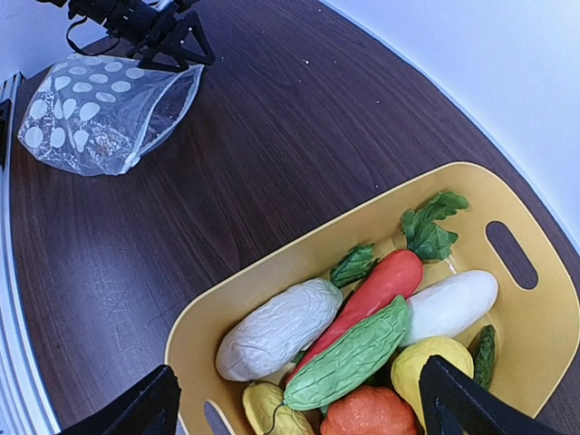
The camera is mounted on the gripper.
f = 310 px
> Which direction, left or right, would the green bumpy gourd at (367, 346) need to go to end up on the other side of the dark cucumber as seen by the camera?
right
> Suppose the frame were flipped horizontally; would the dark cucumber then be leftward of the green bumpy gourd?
yes
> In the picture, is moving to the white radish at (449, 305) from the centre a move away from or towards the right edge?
towards
